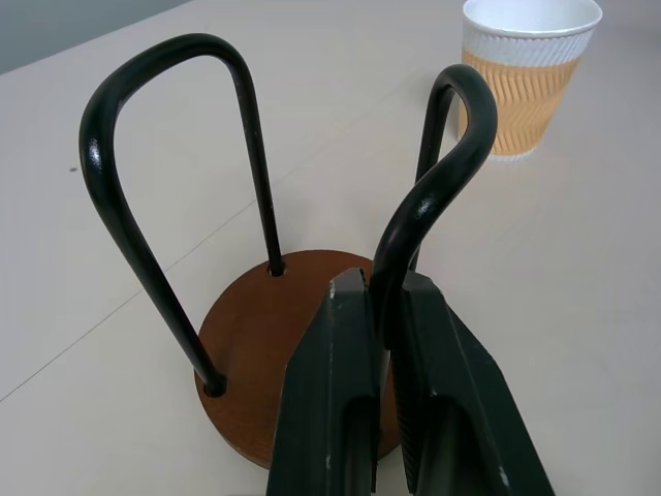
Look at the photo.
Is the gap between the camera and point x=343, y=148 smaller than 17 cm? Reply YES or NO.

NO

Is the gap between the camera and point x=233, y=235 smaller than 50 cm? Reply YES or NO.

YES

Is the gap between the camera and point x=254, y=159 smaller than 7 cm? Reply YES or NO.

NO

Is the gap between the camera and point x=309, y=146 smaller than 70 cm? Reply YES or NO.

YES

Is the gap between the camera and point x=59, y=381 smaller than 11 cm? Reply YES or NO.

NO

